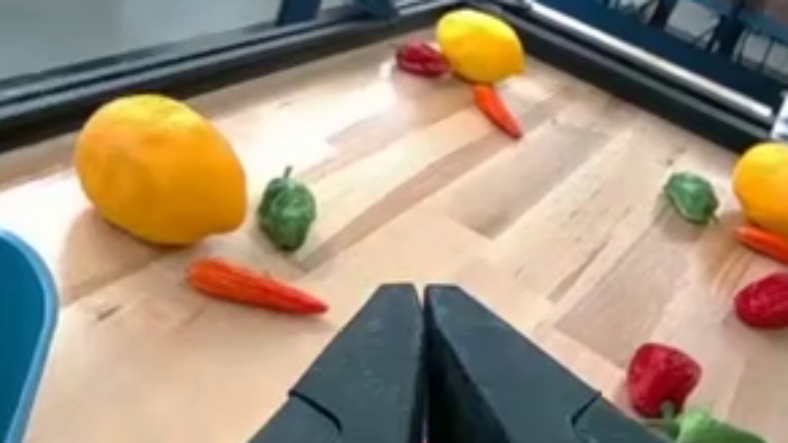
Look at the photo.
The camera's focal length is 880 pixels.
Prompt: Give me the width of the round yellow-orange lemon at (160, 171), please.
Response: The span of the round yellow-orange lemon at (160, 171) from edge to edge is 69 millimeters.

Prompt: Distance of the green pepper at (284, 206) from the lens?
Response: The green pepper at (284, 206) has a depth from the camera of 392 millimeters.

